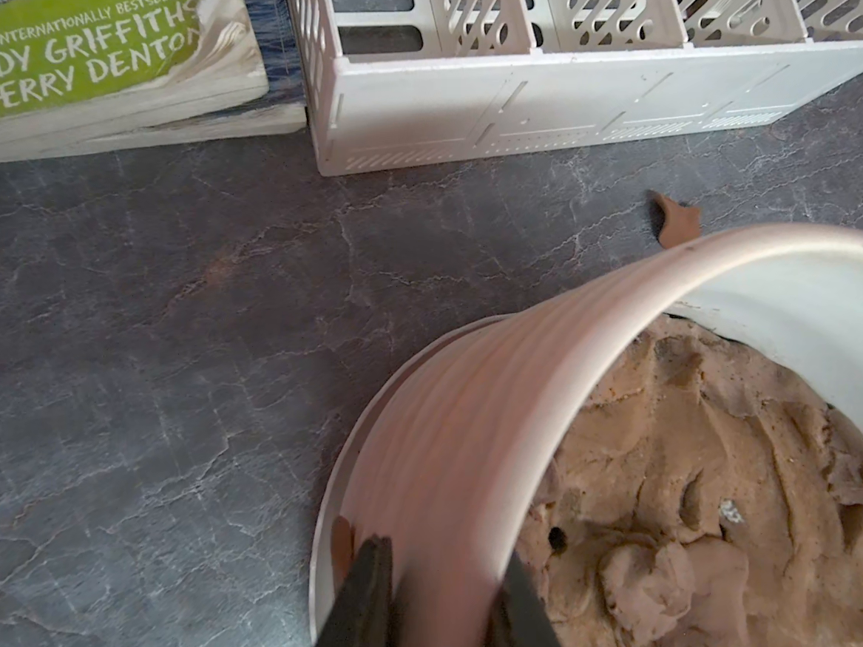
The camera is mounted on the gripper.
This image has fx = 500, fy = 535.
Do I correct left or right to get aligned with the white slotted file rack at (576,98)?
Right.
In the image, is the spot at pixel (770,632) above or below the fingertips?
Below.
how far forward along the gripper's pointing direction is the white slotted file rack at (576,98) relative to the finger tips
Roughly 19.2 centimetres.
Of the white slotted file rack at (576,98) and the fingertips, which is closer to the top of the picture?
The white slotted file rack at (576,98).
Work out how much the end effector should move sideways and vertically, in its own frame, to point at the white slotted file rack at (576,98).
Right: 6.8 centimetres / up: 5.2 centimetres.
